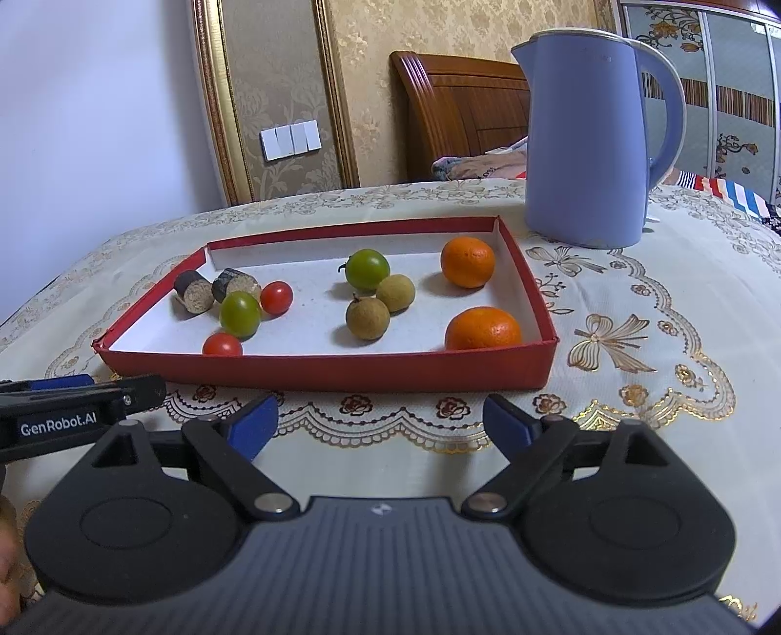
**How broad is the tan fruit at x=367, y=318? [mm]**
About 29 millimeters across.

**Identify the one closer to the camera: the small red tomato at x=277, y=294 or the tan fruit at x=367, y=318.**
Should be the tan fruit.

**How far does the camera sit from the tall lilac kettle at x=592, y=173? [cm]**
About 30.2 centimeters from the camera.

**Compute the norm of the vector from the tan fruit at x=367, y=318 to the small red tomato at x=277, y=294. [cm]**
It comes to 8.8 centimeters.

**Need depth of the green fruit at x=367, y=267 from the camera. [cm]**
It's 28.3 centimeters away.

